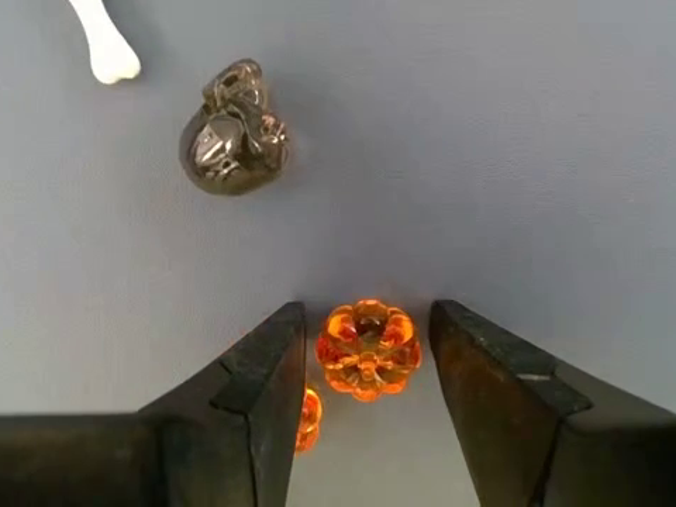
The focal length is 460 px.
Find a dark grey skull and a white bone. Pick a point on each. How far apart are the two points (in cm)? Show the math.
Dark grey skull: pixel (233, 141), depth ≈ 7.7 cm
White bone: pixel (106, 44), depth ≈ 8.2 cm
Difference across the image ≈ 3.0 cm
Depth difference = 8.2 - 7.7 = 0.5 cm
Total distance = sqrt(difference across the image^2 + depth difference^2) = sqrt(3.0^2 + 0.5^2) = 3.0 cm
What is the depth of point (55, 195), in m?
0.10
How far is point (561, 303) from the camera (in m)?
0.09
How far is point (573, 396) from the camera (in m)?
0.06
